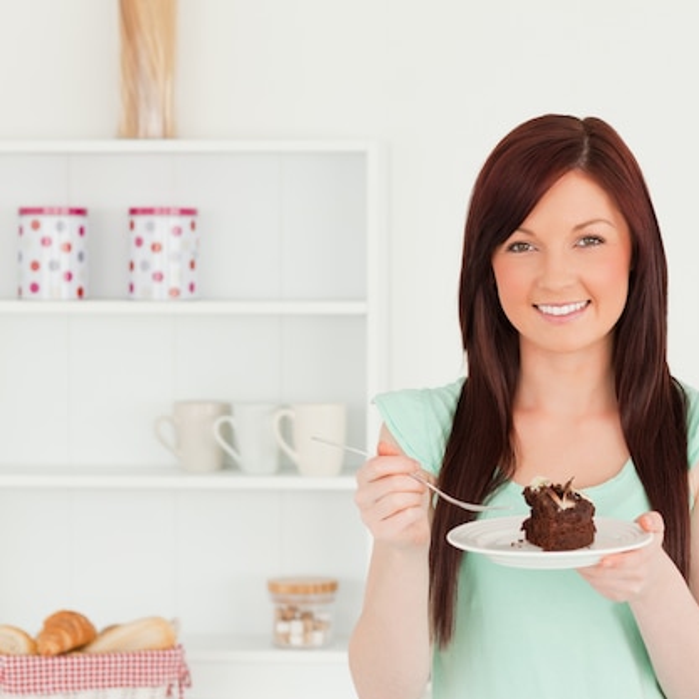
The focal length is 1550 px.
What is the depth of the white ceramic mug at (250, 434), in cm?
242.0
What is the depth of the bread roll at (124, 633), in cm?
226.4
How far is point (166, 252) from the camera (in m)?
2.42
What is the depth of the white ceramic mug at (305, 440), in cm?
239.3
